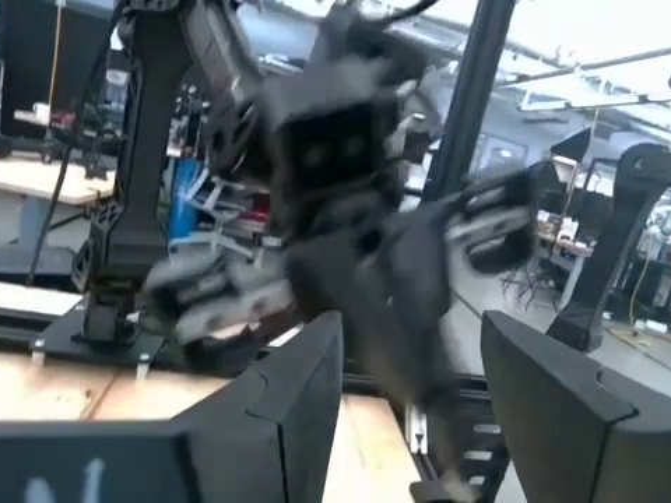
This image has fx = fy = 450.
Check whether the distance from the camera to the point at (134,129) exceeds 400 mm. yes
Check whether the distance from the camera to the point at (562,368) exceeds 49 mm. yes
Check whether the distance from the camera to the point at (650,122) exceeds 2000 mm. yes
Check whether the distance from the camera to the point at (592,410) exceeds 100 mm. no
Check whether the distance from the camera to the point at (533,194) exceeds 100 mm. yes
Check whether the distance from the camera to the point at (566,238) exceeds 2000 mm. yes
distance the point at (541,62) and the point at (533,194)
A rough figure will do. 4936 mm
